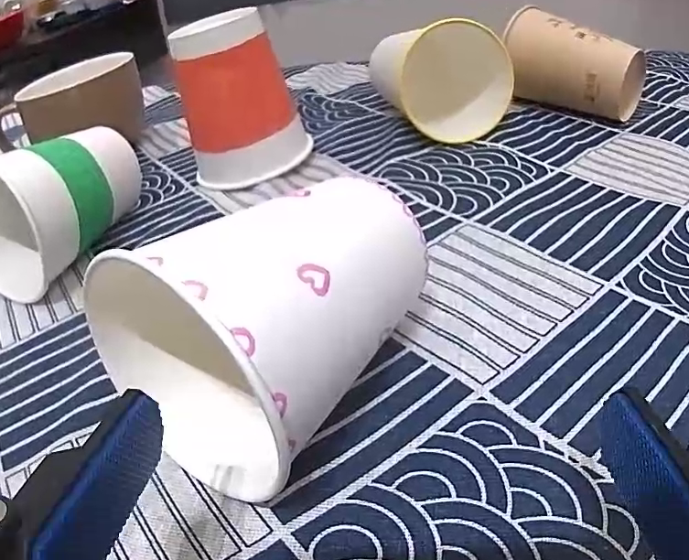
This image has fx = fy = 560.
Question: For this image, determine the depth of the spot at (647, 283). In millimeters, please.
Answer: The depth is 199 millimeters.

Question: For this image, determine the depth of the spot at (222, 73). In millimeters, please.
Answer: The depth is 282 millimeters.

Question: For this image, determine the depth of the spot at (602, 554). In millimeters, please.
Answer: The depth is 119 millimeters.

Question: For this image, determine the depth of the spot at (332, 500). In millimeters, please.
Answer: The depth is 148 millimeters.

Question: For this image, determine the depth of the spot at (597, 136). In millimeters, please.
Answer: The depth is 315 millimeters.

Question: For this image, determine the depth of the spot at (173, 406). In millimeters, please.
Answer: The depth is 171 millimeters.

